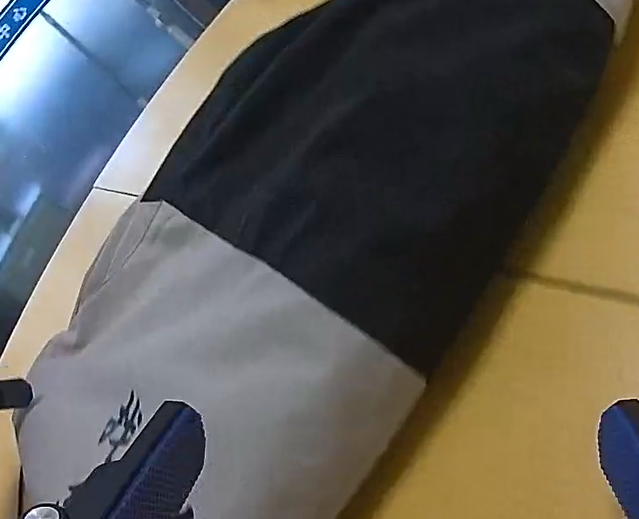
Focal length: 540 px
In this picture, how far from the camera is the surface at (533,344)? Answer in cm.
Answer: Approximately 20.4 centimetres.
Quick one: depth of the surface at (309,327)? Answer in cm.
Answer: Approximately 20.9 centimetres.
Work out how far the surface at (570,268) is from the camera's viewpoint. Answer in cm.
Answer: Approximately 20.9 centimetres.
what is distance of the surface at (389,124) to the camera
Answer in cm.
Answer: Approximately 22.4 centimetres.
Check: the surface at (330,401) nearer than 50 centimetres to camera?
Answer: Yes.
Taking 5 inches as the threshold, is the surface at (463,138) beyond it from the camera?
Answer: Yes.
